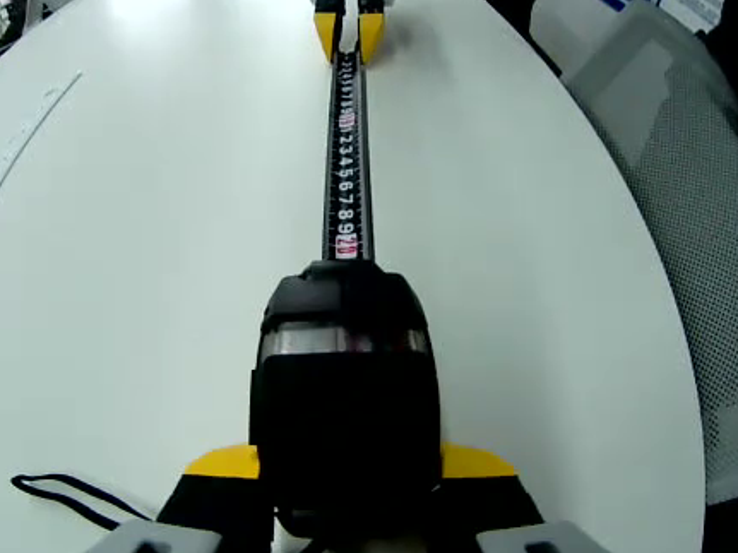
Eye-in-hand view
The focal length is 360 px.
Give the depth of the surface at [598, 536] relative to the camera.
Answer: 12 cm.
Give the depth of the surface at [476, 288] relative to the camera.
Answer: 18 cm.
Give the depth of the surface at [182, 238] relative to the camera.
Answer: 18 cm.
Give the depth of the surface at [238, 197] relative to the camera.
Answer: 20 cm.
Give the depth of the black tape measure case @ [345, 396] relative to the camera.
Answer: 7 cm.
